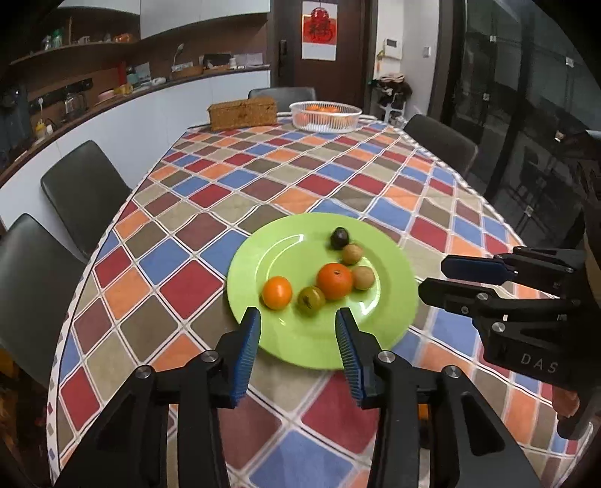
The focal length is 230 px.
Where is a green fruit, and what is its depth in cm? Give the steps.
Position in the image: (311, 298)
Edge pixels: (300, 309), (320, 289)
Size in pixels = √((320 - 300)² + (309 - 289)²) = 28 px
Physical size ≈ 2.9 cm
Distance = focal length × physical size / size in pixels = 230 × 2.9 / 28 = 23.8 cm
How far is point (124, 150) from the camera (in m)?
0.930
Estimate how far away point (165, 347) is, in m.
0.208
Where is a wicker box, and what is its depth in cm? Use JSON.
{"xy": [259, 110], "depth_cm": 70.8}
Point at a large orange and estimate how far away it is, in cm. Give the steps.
Position in the image: (334, 278)
Edge pixels: (324, 265), (346, 295)
Size in pixels = √((346 - 324)² + (295 - 265)²) = 37 px
Physical size ≈ 3.9 cm
Distance = focal length × physical size / size in pixels = 230 × 3.9 / 37 = 24.2 cm
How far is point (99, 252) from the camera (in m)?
0.304
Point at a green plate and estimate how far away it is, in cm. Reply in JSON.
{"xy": [291, 248], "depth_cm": 30.3}
